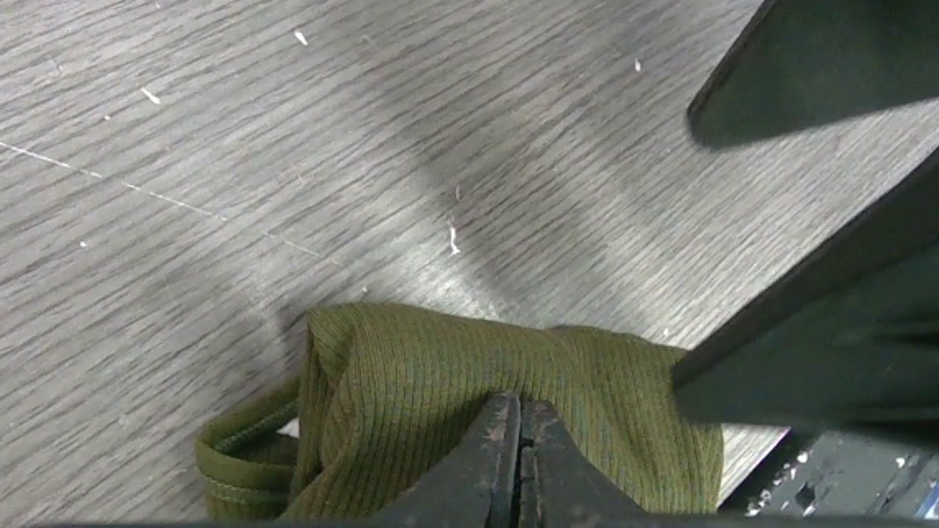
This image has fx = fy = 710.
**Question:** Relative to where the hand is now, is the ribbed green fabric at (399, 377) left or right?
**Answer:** left

